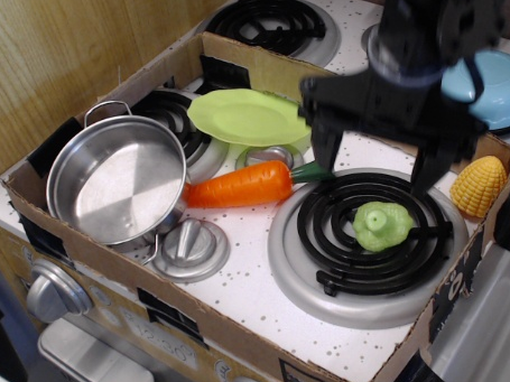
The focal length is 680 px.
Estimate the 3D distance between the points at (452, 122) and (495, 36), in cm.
6.3
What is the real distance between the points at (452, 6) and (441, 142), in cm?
11.6
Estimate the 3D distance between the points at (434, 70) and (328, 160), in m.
0.104
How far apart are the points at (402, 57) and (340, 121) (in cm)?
7.6
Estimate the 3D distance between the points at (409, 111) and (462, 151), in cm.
4.8
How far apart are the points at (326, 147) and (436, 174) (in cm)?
6.4
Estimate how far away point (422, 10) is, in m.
0.289
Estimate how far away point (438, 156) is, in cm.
36.8
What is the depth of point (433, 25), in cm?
28.6
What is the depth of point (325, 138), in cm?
38.0
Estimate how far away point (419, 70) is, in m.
0.312
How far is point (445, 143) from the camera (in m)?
0.369
